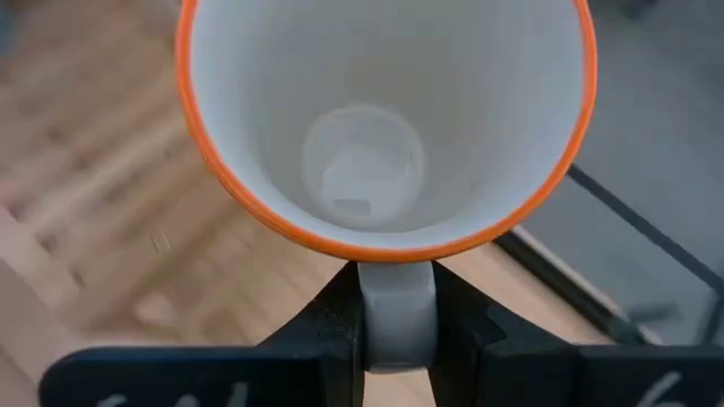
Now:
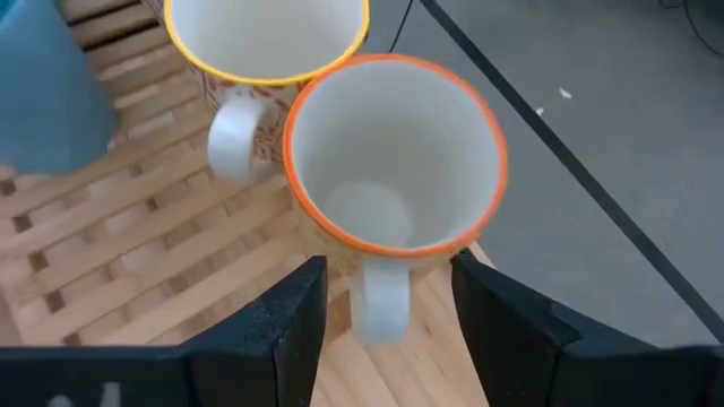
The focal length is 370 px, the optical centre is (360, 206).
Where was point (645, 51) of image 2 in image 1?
out of view
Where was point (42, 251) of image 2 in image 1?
out of view
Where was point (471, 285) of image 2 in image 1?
on the gripper
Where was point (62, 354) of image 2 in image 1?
on the gripper
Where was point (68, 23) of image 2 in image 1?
out of view
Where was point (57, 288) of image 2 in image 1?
out of view
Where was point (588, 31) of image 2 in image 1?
out of view
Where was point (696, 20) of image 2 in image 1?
out of view
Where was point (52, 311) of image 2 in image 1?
out of view
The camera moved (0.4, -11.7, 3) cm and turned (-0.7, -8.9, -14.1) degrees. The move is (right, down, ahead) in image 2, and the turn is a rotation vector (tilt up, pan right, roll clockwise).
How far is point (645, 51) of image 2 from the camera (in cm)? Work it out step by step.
Match in image 1: out of view, so can't triangulate
Depth ≈ 168.7 cm
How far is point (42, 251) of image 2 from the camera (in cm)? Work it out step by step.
Match in image 1: out of view, so can't triangulate
Depth ≈ 20.9 cm
